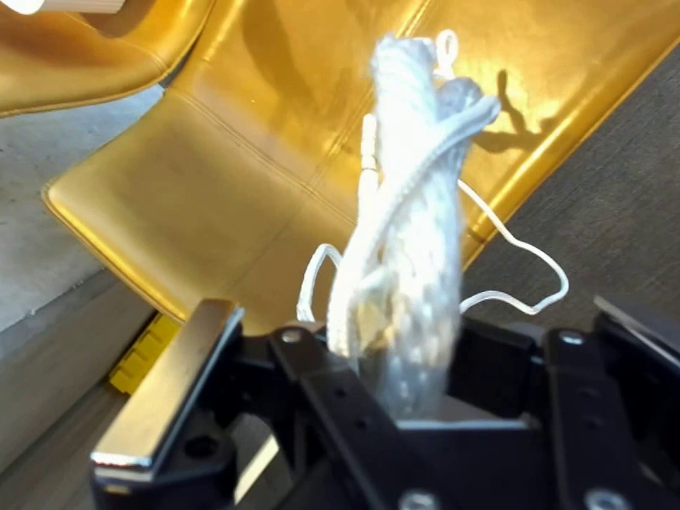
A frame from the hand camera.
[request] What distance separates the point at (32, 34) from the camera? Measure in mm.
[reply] 555 millimeters
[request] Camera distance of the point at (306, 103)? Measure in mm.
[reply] 625 millimeters
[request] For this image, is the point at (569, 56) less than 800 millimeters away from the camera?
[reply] yep
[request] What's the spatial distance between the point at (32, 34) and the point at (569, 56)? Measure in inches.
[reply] 23.0 inches
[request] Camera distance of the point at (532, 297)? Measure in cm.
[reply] 146.5 centimeters
